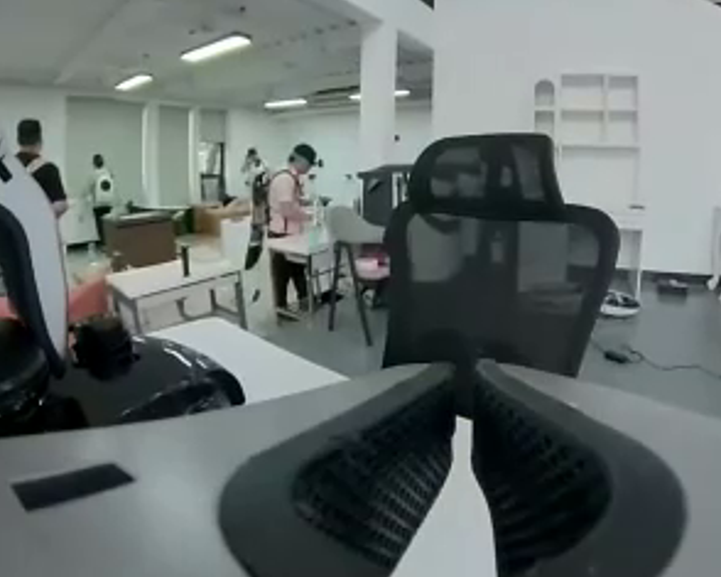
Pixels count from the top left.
camera range to pixel (207, 94) ... 21.1 feet.
pixel (486, 92) depth from viewpoint ... 11.3 feet.
real distance pixel (486, 92) to pixel (207, 94) ... 17.8 feet.
pixel (128, 40) distance from lens ... 12.9 feet.
distance camera to pixel (629, 52) ... 8.2 feet.
